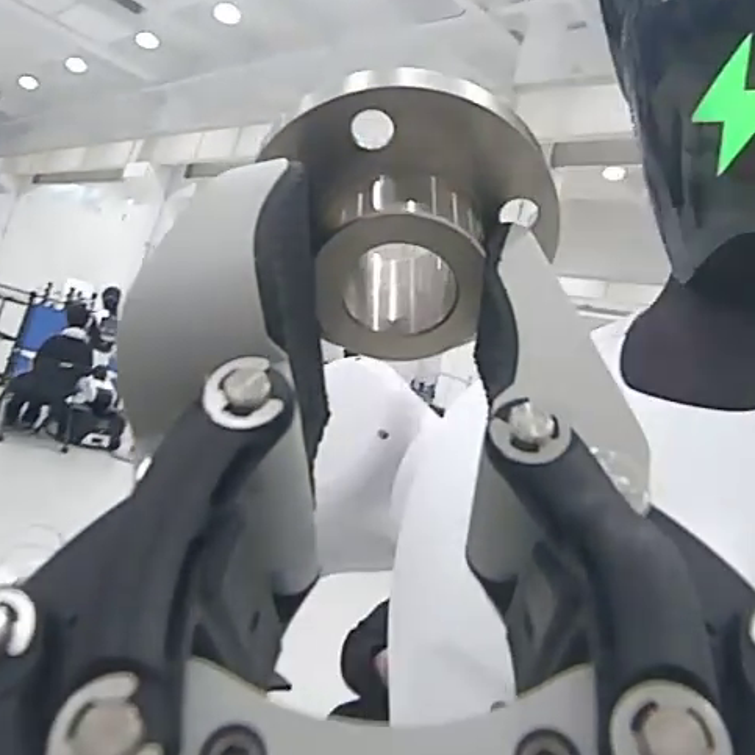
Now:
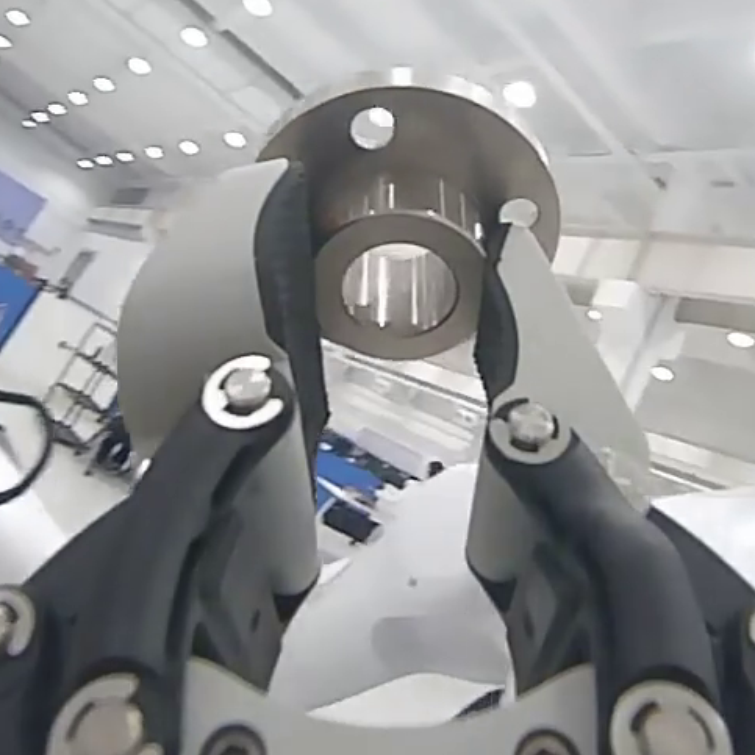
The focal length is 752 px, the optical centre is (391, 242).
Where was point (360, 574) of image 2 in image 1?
hidden
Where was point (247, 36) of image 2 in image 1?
out of view
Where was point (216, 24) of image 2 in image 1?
out of view
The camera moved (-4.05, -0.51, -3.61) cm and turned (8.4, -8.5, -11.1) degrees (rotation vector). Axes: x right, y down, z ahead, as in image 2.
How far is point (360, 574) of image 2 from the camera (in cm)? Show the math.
Same point in image 1: hidden, so can't triangulate
Estimated depth ≈ 52.1 cm
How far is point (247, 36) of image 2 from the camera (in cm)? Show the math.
Same point in image 1: out of view, so can't triangulate
Estimated depth ≈ 782.1 cm
